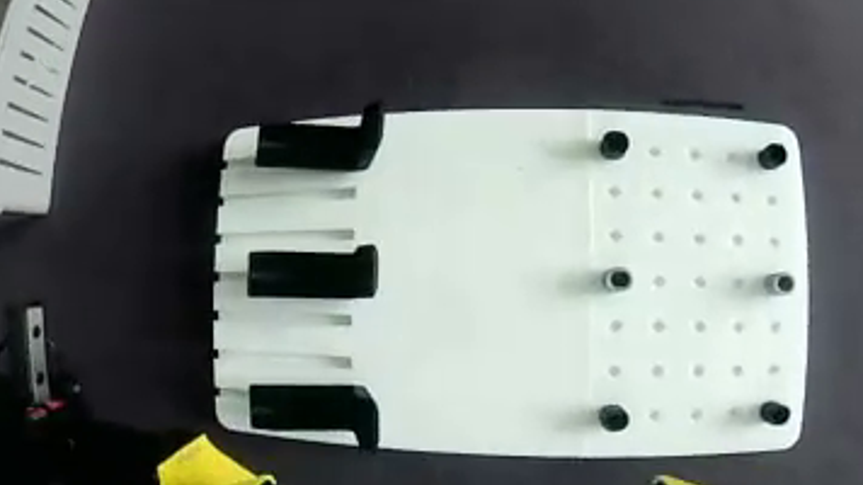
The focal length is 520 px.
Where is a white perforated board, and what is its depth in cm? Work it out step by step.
Pixel: (490, 347)
Opposite edges: (511, 112), (511, 454)
Size in pixels = 454 - 112 = 342 px
Physical size: about 15.8 cm
Distance = focal length * physical size / size in pixels = 520 * 15.8 / 342 = 24.0 cm
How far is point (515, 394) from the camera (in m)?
0.227
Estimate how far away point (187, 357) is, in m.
0.253
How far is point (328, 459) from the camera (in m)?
0.243
